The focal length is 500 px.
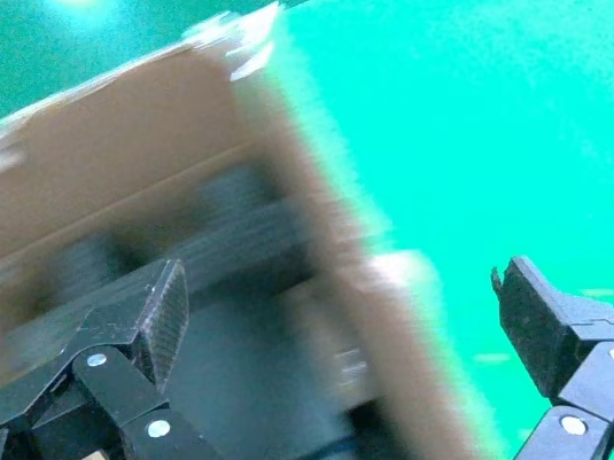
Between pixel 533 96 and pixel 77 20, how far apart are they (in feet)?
1.555

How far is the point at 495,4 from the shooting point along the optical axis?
51.4cm

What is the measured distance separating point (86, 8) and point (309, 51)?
24.3cm

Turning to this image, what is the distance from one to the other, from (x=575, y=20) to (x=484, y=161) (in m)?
0.184

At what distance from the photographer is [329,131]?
485mm

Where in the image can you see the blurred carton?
[111,209]

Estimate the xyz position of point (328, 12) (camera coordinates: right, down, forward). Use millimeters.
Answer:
(22, -222, 517)

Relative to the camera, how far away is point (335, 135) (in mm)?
484

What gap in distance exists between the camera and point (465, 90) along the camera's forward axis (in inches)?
19.40

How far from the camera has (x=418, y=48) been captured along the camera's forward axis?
50.3cm

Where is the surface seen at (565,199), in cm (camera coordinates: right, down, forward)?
(24.5, -2.9, 47.2)

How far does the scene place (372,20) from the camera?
51.1 cm

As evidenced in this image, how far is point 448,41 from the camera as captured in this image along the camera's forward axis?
50.4cm

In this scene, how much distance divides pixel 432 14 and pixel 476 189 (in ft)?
0.617

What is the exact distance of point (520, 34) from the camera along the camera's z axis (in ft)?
1.662
